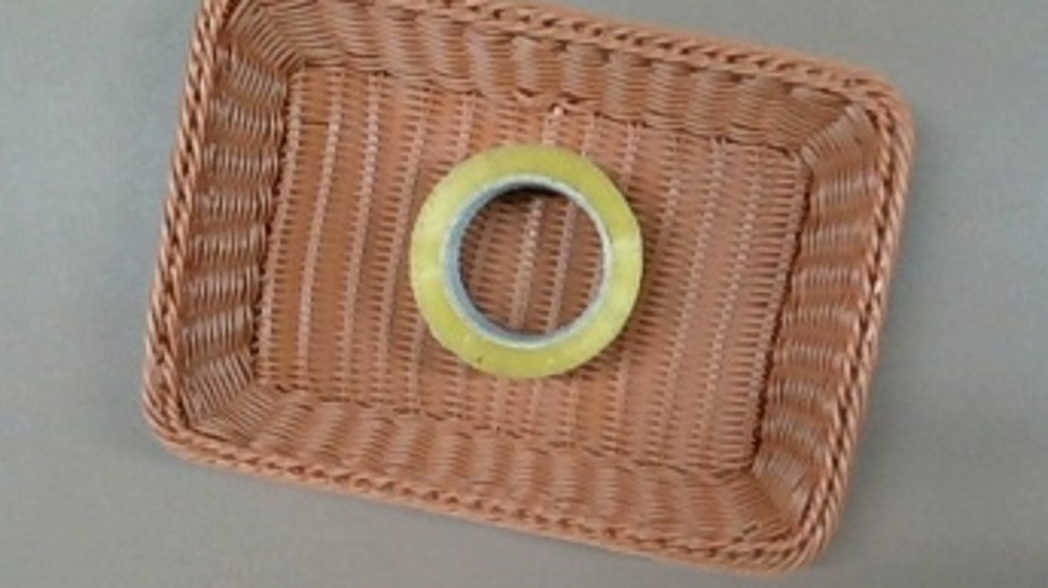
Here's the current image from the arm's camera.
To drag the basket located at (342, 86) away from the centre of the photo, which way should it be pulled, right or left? left
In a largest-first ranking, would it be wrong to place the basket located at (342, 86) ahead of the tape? no
